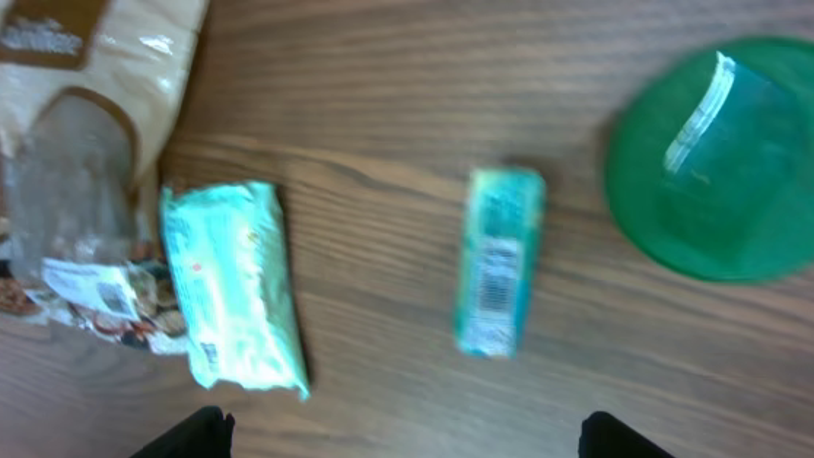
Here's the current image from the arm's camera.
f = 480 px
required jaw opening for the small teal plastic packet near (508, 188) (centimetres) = 2.8
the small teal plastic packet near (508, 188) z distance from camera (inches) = 7.0
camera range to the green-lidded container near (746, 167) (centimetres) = 12.4
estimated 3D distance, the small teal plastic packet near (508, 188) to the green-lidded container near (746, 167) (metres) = 0.075
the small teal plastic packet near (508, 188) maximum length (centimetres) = 7.4
